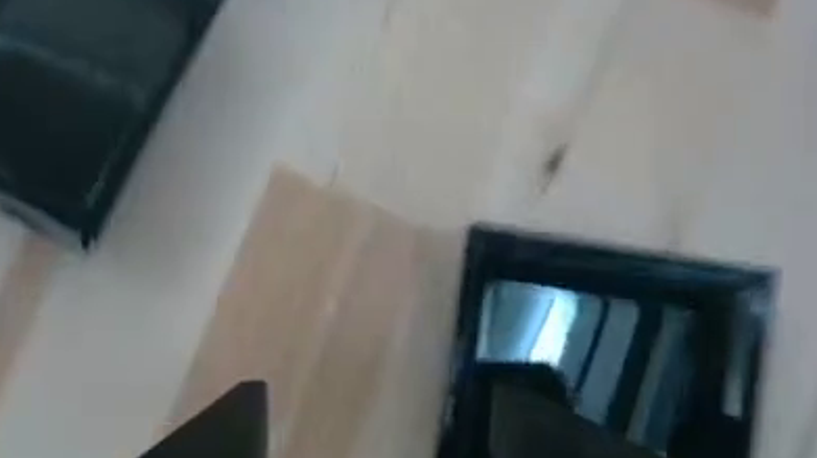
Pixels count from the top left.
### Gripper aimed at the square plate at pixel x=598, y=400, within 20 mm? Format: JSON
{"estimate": false}

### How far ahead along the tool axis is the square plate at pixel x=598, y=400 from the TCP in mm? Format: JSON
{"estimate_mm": 28}

